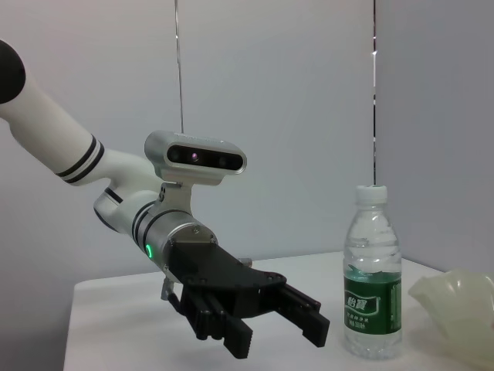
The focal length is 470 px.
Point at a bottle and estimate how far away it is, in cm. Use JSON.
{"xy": [373, 254], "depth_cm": 47.8}
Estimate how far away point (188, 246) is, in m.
0.427
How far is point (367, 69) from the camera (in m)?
0.961
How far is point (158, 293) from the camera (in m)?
0.723
